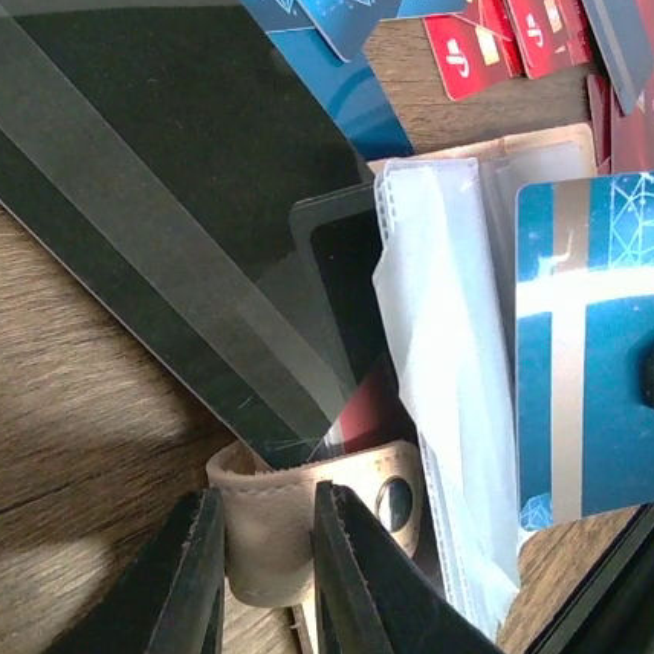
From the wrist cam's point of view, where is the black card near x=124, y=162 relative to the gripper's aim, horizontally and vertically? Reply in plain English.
About 0.8 in left and 2.1 in up.
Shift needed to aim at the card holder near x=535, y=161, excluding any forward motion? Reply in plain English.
That's 3.0 in right and 1.5 in up.
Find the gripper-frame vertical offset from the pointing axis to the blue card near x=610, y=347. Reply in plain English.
Offset is 0.2 in up.
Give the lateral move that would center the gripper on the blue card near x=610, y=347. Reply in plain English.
Roughly 3.1 in right for the blue card near x=610, y=347.
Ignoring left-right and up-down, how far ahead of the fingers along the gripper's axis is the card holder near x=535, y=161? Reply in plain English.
Looks like 3.8 in.
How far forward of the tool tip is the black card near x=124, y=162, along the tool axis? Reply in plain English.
Something like 0.7 in.
